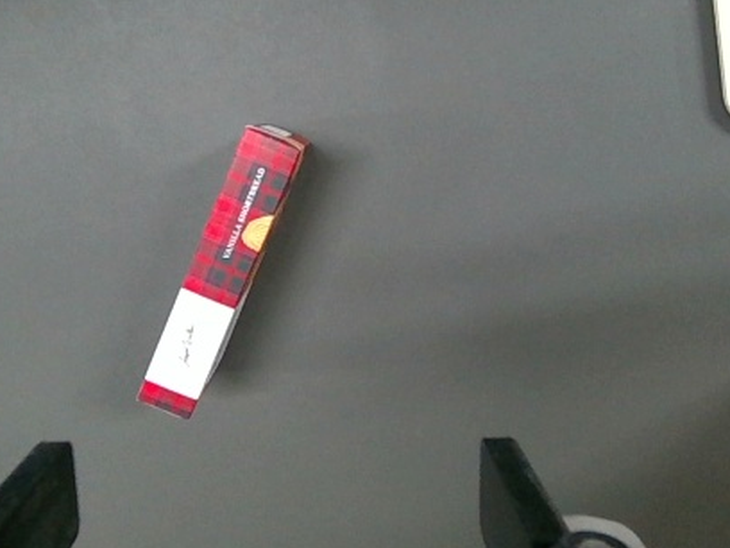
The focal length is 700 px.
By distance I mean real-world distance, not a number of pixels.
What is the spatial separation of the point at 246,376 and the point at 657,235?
35.4cm

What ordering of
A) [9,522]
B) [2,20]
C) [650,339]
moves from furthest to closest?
[650,339], [2,20], [9,522]

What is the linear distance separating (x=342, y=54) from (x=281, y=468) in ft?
1.141

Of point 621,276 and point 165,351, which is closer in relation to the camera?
point 165,351

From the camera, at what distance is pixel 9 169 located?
0.536 metres

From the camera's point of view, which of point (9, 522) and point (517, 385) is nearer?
point (9, 522)

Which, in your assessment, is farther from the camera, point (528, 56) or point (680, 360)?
point (680, 360)

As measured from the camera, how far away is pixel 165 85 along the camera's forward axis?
52.6cm

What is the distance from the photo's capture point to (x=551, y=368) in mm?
592

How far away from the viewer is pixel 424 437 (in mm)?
603

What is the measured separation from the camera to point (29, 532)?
0.120m

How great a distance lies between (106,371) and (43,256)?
109 millimetres

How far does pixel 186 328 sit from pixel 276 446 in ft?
0.531

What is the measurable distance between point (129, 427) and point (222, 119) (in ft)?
0.896

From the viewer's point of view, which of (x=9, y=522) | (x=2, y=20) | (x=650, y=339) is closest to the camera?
(x=9, y=522)

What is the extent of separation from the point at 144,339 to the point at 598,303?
378 millimetres

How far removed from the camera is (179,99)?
1.736 ft

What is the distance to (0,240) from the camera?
549mm

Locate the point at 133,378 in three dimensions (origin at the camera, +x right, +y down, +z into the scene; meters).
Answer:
(-0.200, 0.090, 0.594)

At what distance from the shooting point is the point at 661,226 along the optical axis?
566 mm

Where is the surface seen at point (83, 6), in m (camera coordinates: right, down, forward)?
(-0.218, -0.207, 0.510)

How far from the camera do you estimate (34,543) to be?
0.122 meters

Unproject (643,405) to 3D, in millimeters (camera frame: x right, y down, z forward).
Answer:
(230, 108, 600)
